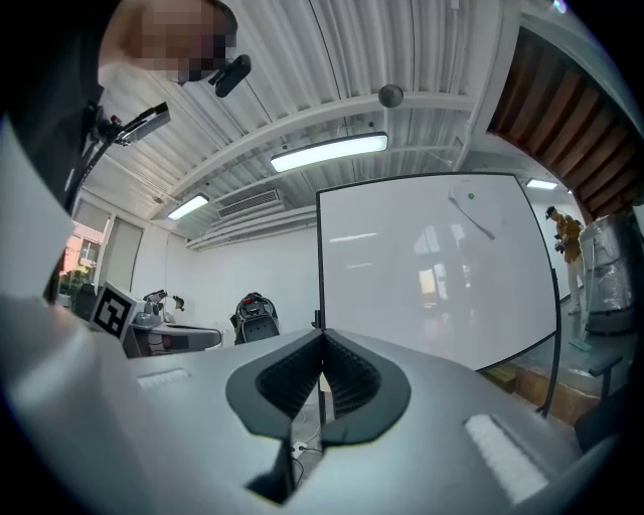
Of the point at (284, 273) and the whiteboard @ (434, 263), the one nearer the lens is the whiteboard @ (434, 263).
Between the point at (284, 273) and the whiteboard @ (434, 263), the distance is 2.48 m.
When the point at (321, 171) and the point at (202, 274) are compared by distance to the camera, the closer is the point at (321, 171).
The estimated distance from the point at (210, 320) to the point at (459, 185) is 4.36 m.
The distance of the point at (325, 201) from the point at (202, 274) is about 4.07 m.
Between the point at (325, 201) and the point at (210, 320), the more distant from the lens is the point at (210, 320).
